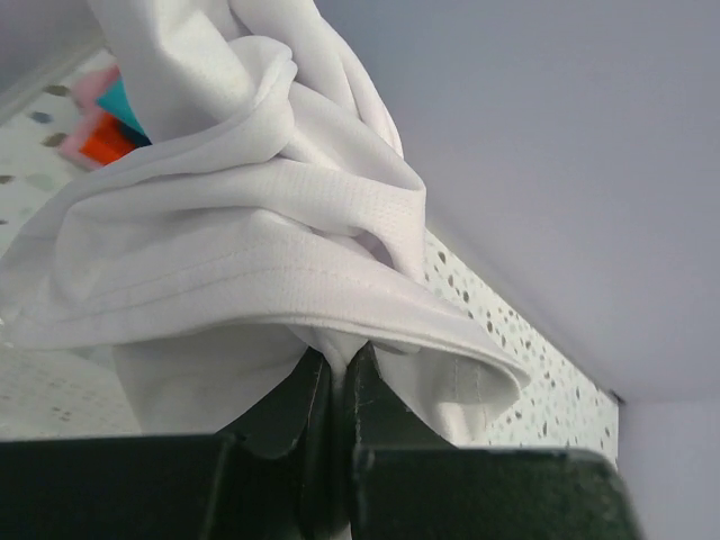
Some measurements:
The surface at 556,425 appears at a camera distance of 788 mm.
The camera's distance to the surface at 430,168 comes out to 645 mm.
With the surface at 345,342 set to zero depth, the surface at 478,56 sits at 377 mm.
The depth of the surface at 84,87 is 428 mm.
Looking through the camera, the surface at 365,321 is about 106 mm away.
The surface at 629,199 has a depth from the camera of 580 mm.
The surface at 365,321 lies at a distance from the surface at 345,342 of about 16 mm.
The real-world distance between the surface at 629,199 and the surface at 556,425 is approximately 428 mm.
